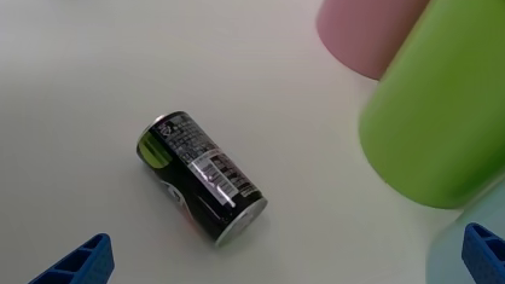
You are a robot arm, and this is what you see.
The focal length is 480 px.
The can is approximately 50 mm in width.
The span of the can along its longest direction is 109 mm.
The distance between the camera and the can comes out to 354 mm.
